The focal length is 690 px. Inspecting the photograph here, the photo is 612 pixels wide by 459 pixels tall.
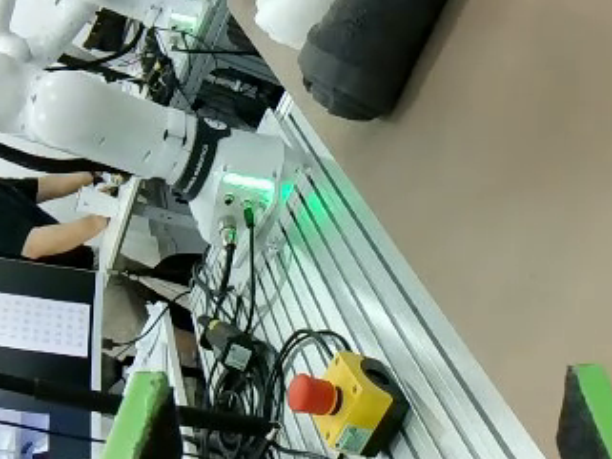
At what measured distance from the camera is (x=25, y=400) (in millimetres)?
1169

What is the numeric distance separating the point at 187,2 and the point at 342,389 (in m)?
1.776

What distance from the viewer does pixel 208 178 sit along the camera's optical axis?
1039 mm

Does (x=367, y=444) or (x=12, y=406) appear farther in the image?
(x=12, y=406)

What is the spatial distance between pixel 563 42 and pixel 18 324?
120.7cm

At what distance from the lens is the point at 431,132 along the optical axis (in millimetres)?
465

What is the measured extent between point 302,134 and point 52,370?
2.196ft

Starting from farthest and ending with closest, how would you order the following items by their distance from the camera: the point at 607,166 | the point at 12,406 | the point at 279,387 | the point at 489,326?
the point at 12,406, the point at 279,387, the point at 489,326, the point at 607,166

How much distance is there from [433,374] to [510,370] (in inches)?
11.59

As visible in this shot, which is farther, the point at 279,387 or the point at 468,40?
the point at 279,387

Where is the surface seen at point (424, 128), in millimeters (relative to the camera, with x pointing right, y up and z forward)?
(82, 71, 474)

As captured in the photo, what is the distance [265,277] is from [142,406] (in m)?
0.895

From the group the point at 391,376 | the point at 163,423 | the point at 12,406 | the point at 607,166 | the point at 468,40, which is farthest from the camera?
the point at 12,406

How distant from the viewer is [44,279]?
1.401 m

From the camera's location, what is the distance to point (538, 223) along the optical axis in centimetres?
35.2

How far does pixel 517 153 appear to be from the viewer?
1.245 feet

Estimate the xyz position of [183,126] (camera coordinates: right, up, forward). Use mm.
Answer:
(-185, 153, 1019)

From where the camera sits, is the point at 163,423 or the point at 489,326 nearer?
the point at 163,423

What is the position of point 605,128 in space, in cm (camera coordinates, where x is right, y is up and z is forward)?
(15.1, 5.1, 32.3)

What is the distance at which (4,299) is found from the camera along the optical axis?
1311mm

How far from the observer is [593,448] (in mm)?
115

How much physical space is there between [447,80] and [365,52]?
0.205 feet

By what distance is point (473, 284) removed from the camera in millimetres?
386
